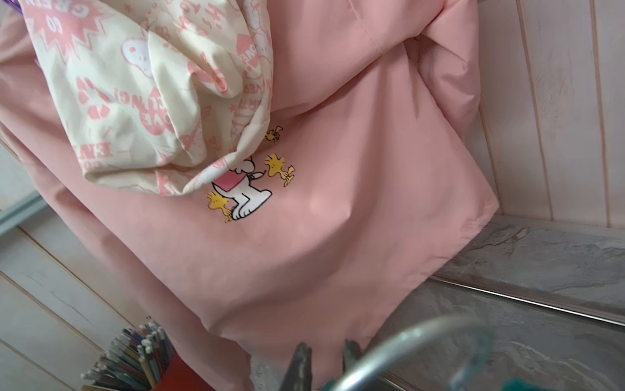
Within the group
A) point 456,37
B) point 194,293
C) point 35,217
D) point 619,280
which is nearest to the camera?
point 456,37

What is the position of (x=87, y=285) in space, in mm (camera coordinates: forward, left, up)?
(617, 451, -169)

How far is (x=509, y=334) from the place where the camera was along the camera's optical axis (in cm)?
35.5

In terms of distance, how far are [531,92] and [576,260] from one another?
22.2 cm

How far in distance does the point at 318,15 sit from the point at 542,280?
0.421m

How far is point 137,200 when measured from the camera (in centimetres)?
28.1

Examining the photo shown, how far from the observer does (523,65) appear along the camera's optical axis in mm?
373

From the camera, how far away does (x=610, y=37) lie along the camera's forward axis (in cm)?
30.3

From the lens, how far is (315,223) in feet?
1.015

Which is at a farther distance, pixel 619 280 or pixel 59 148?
pixel 619 280

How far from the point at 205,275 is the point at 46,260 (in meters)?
0.490

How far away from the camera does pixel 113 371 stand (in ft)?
1.538

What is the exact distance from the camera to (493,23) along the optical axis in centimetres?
37.4

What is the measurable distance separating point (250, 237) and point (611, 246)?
0.465 meters

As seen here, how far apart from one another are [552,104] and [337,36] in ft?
1.053

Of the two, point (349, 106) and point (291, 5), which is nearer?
point (291, 5)

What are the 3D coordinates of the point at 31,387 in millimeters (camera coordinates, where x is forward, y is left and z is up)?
(588, 530, -339)

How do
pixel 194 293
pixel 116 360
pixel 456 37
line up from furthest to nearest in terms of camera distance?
pixel 116 360
pixel 194 293
pixel 456 37

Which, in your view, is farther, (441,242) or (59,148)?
(441,242)

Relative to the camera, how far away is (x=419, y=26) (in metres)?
0.264

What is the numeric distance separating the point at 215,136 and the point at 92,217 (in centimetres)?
15.2

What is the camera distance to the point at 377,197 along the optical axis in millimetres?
329

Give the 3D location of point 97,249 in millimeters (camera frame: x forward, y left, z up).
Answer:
(308, 215, -51)
